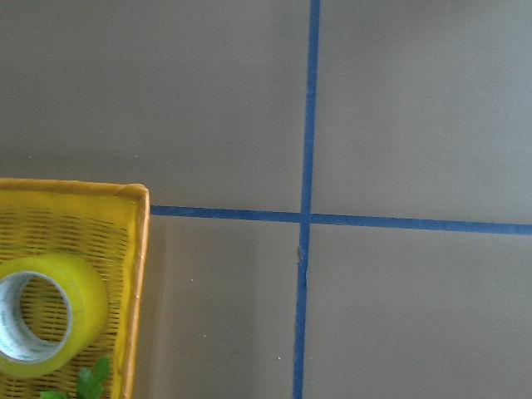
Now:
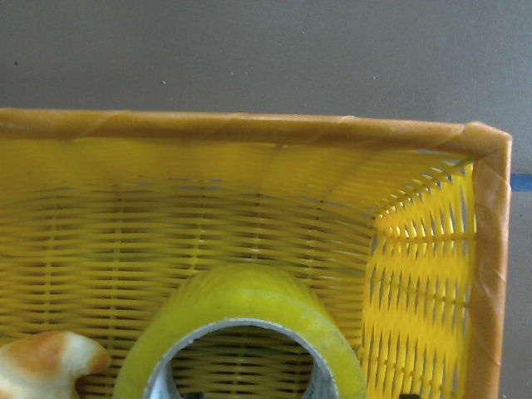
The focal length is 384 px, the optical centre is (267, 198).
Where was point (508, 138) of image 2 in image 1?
[145, 191]
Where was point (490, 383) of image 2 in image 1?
[133, 306]
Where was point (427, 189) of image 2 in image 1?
[132, 214]
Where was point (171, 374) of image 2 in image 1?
[20, 309]
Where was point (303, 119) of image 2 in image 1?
[53, 182]
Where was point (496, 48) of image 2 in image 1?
[204, 140]
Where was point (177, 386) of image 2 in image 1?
[23, 317]
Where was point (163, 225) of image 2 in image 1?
[22, 231]
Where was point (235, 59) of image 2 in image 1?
[68, 145]
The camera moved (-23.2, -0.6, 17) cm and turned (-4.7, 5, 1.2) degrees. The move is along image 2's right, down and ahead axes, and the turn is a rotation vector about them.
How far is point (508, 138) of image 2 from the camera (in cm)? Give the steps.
In image 1: (145, 191)
Lens distortion: small
With the camera's turn undone = (145, 191) rotated by (4.7, -5, -1.2) degrees = (106, 162)
Shift in x = 106 − 508 = -402 px
Pixels from centre = 106 − 267 = -161 px
Depth = (focal length × move right − pixels from centre × move ahead) ÷ shift = (384 × (-23.2) − (-161) × 17) ÷ (-402) = (-8908.8 − (-2737)) ÷ (-402) = -6171.8 ÷ (-402) = 15.4 cm
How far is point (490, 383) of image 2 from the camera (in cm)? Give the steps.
In image 1: (133, 306)
Lens distortion: small
With the camera's turn undone = (133, 306) rotated by (4.7, -5, -1.2) degrees = (99, 279)
Shift in x = 99 − 490 = -391 px
Pixels from centre = 99 − 267 = -168 px
Depth = (focal length × move right − pixels from centre × move ahead) ÷ shift = (384 × (-23.2) − (-168) × 17) ÷ (-391) = (-8908.8 − (-2856)) ÷ (-391) = -6052.8 ÷ (-391) = 15.5 cm
